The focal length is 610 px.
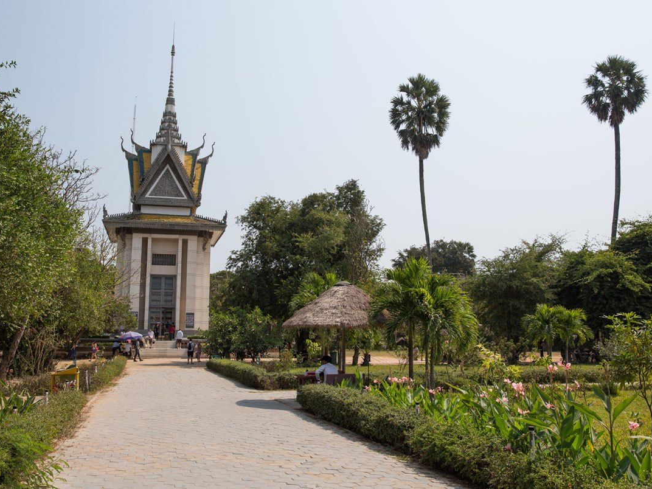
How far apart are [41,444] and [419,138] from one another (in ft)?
103

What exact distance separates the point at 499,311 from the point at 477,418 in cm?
2441

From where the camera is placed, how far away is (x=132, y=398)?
1508cm

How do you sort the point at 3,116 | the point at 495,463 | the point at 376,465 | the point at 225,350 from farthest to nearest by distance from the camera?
the point at 225,350
the point at 3,116
the point at 376,465
the point at 495,463

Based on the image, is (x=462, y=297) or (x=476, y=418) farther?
(x=462, y=297)

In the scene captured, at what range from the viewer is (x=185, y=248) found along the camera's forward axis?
1827 inches

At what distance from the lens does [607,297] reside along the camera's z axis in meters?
28.6

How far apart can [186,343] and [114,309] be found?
1147 centimetres

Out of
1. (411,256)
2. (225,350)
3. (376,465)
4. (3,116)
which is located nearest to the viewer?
(376,465)

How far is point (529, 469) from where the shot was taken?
561cm

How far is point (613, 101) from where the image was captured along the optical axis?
3475cm

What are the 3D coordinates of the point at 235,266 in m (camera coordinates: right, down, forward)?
(-5.30, 1.27, 35.46)

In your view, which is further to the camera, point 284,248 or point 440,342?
point 284,248

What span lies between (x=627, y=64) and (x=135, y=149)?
34883mm

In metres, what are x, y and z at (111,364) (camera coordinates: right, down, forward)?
(-7.89, 4.40, 22.20)

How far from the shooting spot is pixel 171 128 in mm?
49836

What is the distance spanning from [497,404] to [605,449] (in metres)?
1.75

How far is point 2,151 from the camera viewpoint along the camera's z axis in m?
11.8

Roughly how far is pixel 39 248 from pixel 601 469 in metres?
10.3

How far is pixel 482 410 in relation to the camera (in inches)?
297

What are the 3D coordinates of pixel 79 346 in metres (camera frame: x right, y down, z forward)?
(-15.00, 6.21, 36.74)

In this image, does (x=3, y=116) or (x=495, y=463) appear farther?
(x=3, y=116)

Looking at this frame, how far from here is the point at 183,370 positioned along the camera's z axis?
2634 cm
